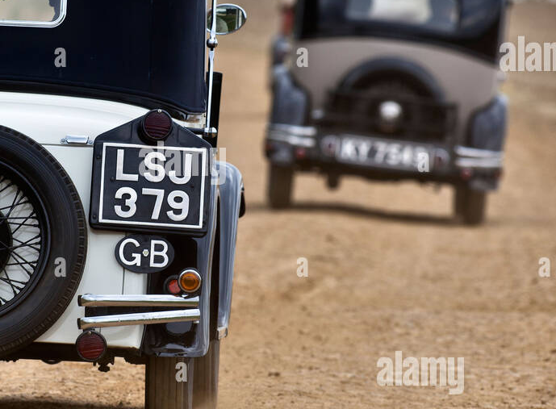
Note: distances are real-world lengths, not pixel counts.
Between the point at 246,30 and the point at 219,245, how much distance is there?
2274 inches

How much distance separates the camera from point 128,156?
5766mm

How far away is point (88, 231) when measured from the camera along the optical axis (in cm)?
578

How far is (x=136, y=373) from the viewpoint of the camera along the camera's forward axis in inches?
339

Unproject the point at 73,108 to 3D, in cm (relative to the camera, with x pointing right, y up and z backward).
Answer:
(-77, 36, -594)

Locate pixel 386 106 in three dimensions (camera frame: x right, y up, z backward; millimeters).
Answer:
(1063, 963, -15762)

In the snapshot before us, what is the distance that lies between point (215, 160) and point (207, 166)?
0.47 metres

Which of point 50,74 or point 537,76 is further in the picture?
point 537,76

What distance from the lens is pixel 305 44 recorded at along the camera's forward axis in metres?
16.1

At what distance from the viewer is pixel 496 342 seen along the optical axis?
10.3 metres

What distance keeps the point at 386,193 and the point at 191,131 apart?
49.7 ft

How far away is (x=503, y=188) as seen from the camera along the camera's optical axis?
72.6 feet

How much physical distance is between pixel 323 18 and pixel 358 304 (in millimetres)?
5211

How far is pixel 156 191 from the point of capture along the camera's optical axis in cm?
580

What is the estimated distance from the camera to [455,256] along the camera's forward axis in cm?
1459

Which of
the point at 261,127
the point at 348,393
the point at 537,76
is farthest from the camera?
the point at 537,76

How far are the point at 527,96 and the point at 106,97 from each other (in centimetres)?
3424

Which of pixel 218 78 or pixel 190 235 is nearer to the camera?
pixel 190 235

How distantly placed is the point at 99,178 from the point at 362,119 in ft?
33.6

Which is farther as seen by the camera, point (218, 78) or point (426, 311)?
point (426, 311)

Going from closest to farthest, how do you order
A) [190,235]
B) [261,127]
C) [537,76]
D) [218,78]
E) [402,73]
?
[190,235], [218,78], [402,73], [261,127], [537,76]

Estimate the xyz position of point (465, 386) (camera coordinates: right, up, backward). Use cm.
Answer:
(102, -99, -874)

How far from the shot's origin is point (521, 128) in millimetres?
32002
